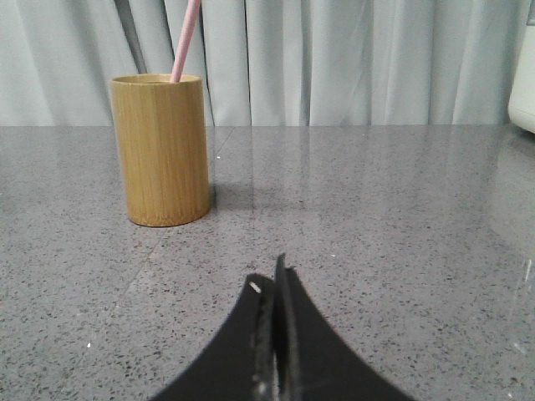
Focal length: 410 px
Q: State whether the cylinder at [162, 150] appears left or right of the gripper.
A: left
Q: Estimate how much forward motion is left before the fingertips come level with the cylinder at [162, 150]. I need it in mm.
A: 246
Q: Does the chopstick at [185, 38] sit on the left-hand side of the gripper in this picture?
A: Yes
